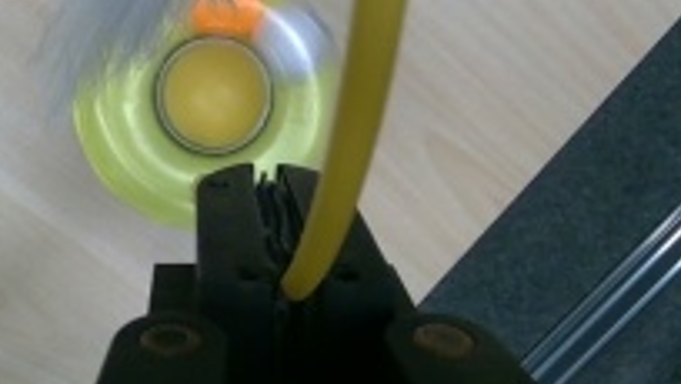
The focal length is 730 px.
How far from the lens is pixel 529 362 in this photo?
3.880 ft

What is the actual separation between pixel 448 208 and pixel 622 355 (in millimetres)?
953

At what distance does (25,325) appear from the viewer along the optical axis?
0.334m

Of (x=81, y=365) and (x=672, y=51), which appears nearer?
(x=81, y=365)

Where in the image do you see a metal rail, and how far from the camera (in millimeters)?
(665, 232), 1175 millimeters

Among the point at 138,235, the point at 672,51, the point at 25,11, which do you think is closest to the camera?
the point at 25,11

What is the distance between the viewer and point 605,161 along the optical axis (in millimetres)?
1122

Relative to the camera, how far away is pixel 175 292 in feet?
0.297

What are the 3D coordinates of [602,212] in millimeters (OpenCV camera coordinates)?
(370, 28, 1142)

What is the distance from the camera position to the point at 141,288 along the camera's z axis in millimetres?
343

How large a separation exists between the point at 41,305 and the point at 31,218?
45 millimetres

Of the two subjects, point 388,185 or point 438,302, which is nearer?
point 388,185

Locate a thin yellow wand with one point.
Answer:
(382, 31)

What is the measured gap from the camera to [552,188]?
3.657 feet

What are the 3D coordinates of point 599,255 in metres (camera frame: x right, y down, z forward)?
(0.372, 0.093, 1.162)

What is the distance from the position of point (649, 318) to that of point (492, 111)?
959 mm

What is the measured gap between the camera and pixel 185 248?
1.124 ft

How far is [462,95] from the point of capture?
35.8 centimetres

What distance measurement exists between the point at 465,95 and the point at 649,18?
93 mm
